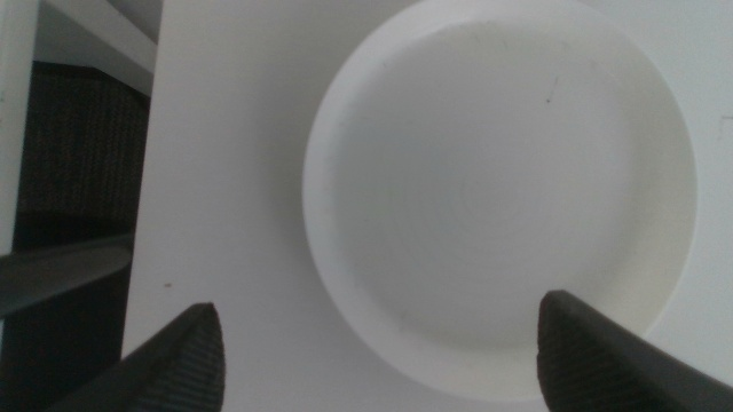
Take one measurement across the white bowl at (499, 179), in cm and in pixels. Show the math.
Physical span ~ 19.2 cm
Edges: (304, 200), (694, 200)
Span in pixels = 694 - 304 = 390 px
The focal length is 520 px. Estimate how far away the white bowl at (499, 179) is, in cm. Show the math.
Distance = focal length * physical span / span in pixels = 520 * 19.2 / 390 = 25.6 cm
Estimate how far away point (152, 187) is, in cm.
25.7
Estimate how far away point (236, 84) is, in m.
0.261
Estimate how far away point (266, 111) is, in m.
0.260
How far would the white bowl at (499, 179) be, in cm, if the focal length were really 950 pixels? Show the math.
Distance = focal length * physical span / span in pixels = 950 * 19.2 / 390 = 46.8 cm
